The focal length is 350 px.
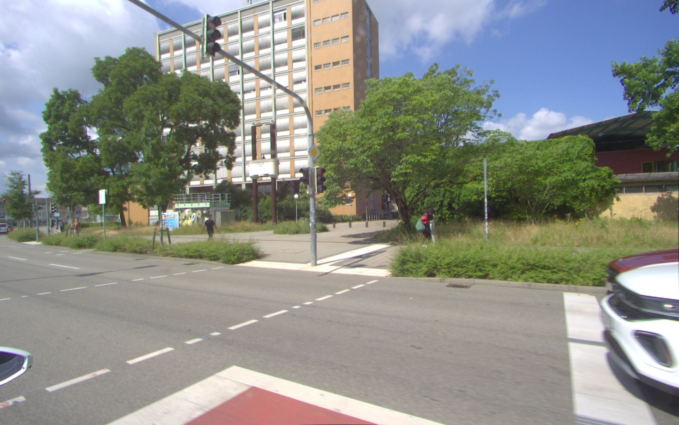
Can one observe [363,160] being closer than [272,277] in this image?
No

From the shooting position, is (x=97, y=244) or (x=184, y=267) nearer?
(x=184, y=267)

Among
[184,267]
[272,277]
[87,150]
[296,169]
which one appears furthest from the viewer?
[296,169]

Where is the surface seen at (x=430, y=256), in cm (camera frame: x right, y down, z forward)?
(239, 95, 910)

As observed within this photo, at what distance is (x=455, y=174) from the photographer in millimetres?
17416

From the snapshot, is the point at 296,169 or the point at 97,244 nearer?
the point at 97,244

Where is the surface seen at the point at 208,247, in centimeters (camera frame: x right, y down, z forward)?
(-527, 107, 1388)

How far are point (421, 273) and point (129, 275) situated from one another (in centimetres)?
859

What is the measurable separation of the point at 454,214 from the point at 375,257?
15550 mm

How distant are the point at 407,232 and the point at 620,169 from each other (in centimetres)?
3819

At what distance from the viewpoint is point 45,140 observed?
38.7m

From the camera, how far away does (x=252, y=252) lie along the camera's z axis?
13652mm

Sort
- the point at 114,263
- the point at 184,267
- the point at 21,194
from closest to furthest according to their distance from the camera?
the point at 184,267, the point at 114,263, the point at 21,194

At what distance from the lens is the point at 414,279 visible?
8835 mm

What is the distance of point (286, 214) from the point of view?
39344mm

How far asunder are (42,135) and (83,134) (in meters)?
5.60

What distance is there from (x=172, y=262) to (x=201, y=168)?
1182 inches

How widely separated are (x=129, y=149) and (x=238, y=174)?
29.2 metres

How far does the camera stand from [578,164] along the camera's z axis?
18.9 metres

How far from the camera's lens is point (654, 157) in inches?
1598

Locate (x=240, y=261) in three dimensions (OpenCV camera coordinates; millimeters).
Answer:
(-3713, 1536, 12976)

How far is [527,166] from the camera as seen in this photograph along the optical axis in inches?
629

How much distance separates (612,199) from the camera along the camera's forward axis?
22692mm
